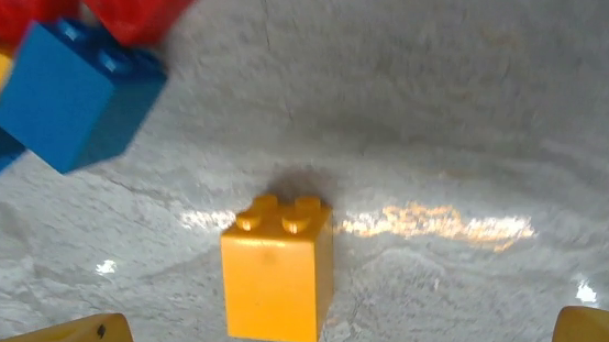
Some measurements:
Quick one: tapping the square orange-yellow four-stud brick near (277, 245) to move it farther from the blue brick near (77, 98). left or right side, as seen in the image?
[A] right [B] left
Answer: B
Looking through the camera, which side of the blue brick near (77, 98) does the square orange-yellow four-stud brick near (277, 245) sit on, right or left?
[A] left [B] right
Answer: B
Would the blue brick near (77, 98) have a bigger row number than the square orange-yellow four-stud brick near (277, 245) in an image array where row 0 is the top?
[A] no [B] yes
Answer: A
